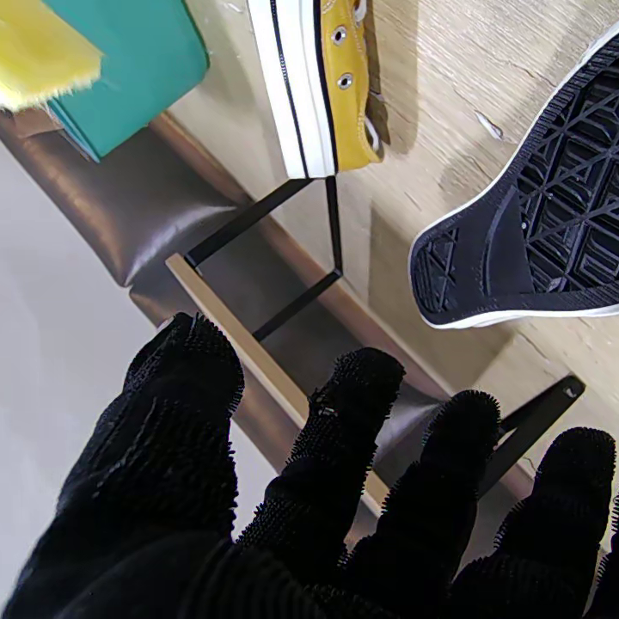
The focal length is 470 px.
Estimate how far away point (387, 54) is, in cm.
26.5
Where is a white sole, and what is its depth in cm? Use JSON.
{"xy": [286, 39], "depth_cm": 23.0}
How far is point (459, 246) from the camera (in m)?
0.230
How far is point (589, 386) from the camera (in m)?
0.317
